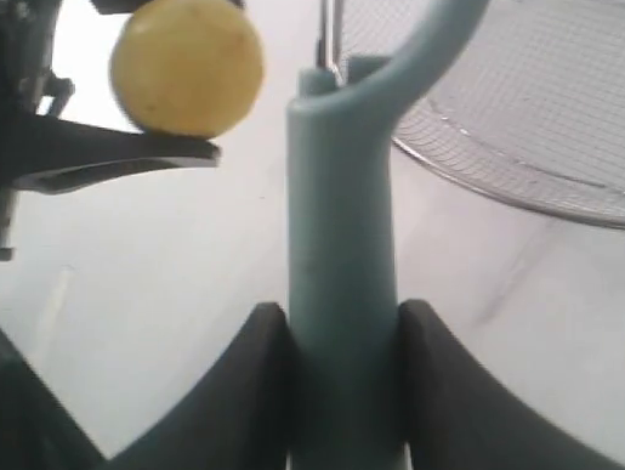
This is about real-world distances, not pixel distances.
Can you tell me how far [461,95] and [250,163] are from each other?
0.557ft

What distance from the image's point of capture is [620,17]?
38.7 cm

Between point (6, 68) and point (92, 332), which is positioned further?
point (92, 332)

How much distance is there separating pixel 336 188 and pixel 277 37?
43.7 cm

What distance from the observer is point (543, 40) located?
405 mm

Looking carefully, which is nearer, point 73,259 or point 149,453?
point 149,453

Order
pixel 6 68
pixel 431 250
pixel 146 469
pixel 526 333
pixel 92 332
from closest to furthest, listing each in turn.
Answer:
1. pixel 146 469
2. pixel 6 68
3. pixel 526 333
4. pixel 431 250
5. pixel 92 332

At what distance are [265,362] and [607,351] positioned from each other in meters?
0.29

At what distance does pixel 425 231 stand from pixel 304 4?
239 millimetres

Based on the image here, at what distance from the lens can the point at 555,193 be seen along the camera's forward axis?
0.37 metres

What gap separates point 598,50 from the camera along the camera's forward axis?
0.39m

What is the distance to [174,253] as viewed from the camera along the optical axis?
0.47m

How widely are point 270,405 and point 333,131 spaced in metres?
0.05

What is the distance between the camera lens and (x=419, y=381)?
0.09 meters

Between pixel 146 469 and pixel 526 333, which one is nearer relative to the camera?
pixel 146 469

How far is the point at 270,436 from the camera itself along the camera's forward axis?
3.96 inches

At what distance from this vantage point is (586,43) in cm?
39.2

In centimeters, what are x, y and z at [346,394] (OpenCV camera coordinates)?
(0.6, 2.6, 10.1)

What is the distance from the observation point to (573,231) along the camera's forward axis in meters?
0.36

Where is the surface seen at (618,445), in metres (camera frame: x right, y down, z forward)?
(0.158, 0.108, 0.315)

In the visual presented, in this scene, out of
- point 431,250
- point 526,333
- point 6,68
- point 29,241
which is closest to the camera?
point 6,68

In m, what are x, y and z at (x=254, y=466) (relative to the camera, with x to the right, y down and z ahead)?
(-0.008, 0.034, 0.092)

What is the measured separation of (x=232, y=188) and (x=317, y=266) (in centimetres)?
37.6
